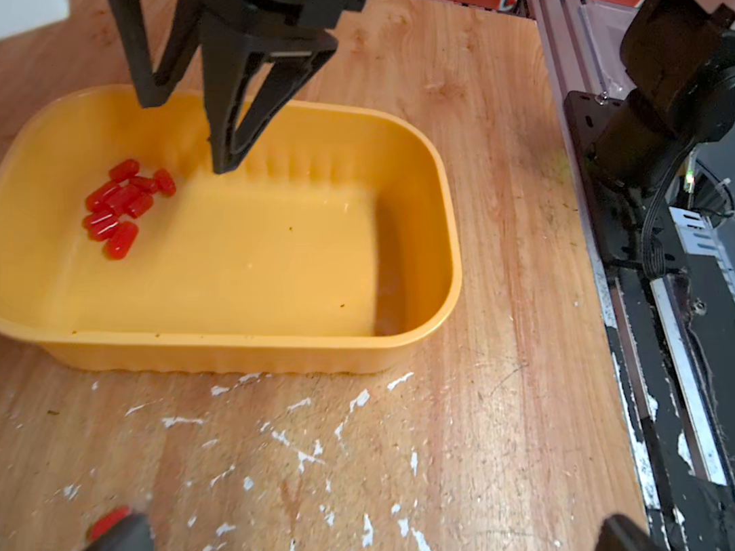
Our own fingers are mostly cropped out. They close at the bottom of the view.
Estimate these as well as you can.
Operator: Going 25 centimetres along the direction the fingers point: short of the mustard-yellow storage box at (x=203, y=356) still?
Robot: No.
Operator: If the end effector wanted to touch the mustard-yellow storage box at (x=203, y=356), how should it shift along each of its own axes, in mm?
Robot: Left by 84 millimetres, down by 50 millimetres and forward by 127 millimetres.
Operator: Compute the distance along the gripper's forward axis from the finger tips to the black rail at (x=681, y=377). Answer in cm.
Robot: Approximately 19.0 centimetres.
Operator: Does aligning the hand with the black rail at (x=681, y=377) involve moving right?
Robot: Yes.
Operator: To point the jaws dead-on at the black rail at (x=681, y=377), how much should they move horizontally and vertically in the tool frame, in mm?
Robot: Right by 217 millimetres and down by 114 millimetres.
